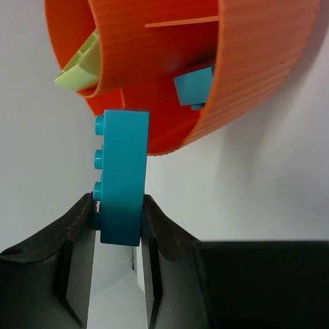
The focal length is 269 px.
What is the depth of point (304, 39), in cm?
13.1
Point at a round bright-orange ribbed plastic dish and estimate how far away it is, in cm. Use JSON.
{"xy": [258, 61], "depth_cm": 11.4}
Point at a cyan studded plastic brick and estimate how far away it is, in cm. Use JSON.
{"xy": [122, 172], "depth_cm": 12.6}
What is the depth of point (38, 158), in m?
0.36
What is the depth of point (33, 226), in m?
0.42
